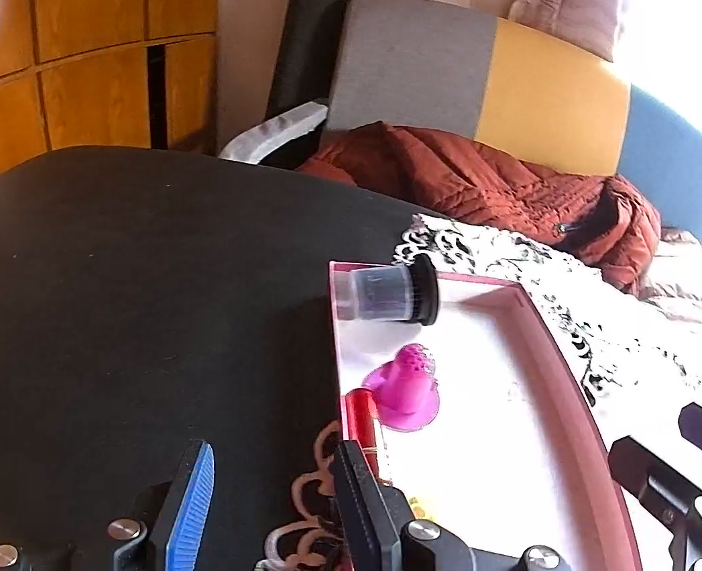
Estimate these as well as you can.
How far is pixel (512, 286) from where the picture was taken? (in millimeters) approximately 377 mm
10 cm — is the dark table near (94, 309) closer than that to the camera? no
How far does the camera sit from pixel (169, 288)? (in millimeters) approximately 335 mm
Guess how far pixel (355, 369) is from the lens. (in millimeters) approximately 292 mm
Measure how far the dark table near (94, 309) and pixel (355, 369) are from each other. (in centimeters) approximately 22.2 cm
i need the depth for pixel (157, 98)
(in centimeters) approximately 102.9 cm
